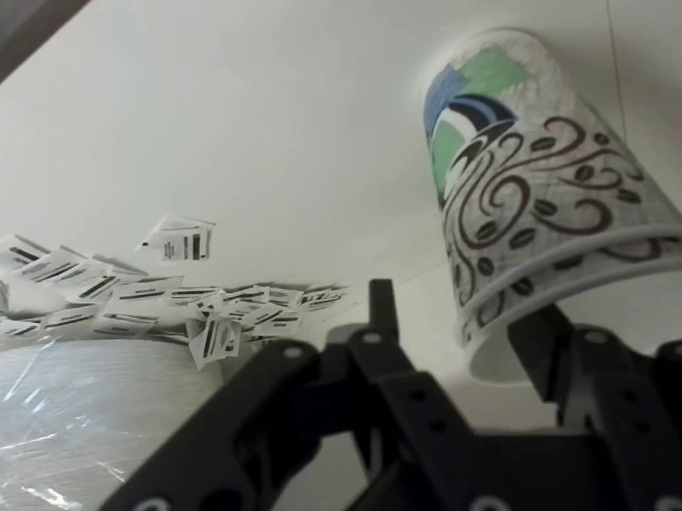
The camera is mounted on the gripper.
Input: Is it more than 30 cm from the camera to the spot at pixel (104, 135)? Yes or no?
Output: No
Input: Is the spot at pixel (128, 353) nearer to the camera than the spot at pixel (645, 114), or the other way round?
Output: The spot at pixel (645, 114)
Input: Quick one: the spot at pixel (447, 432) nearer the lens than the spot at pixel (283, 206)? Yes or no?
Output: Yes
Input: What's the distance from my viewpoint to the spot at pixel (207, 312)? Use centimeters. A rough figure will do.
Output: 37 cm
